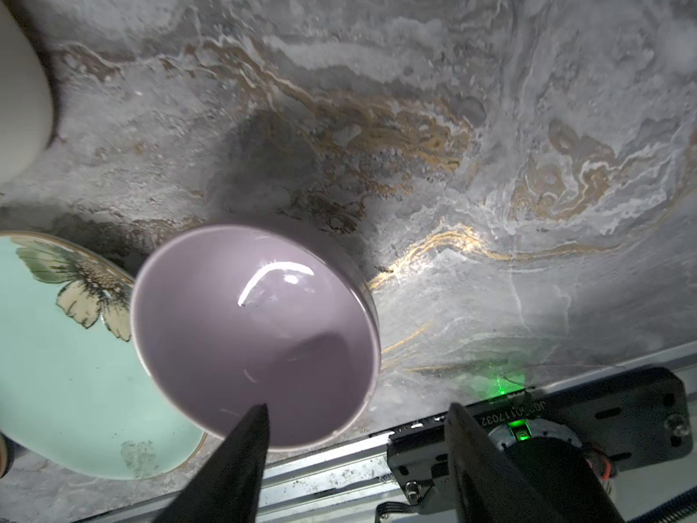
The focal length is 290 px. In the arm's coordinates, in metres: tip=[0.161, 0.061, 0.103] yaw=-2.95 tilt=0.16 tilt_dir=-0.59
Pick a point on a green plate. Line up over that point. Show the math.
Green plate: at (47, 365)
Where the gripper would land: (363, 342)
Error right in the image ≈ -0.260 m
Error up in the image ≈ -0.082 m
Image right, in the arm's axes = (cos(yaw), sin(yaw)) = (cos(-2.95), sin(-2.95)) = (-0.982, -0.190)
Image up, in the arm's axes = (-sin(yaw), cos(yaw)) = (0.190, -0.982)
Move = error right × image right + error up × image up = -0.260 × (-0.982, -0.190) + (-0.082) × (0.190, -0.982) = (0.240, 0.130) m
Goal = tip + move = (0.161, 0.061) + (0.240, 0.130) = (0.401, 0.191) m
Length of the move = √(0.240² + 0.130²) = 0.273 m
Already lined up (within 0.02 m)? 0.273 ≥ 0.02, so no
